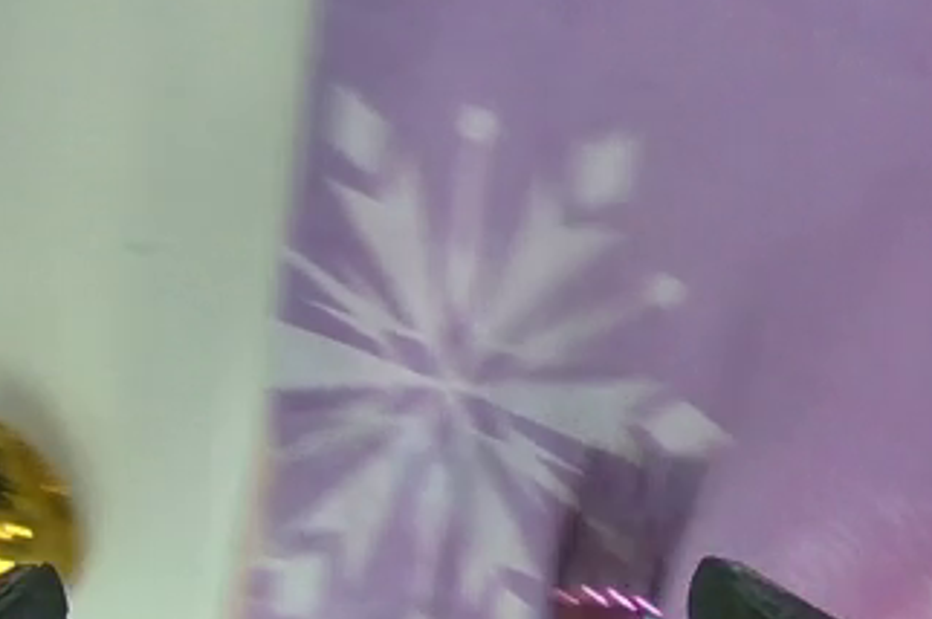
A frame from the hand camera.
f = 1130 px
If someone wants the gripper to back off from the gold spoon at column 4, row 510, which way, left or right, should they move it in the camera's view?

right

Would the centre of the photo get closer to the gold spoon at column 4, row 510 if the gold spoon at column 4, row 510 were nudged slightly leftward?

no

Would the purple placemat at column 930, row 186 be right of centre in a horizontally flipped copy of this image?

no

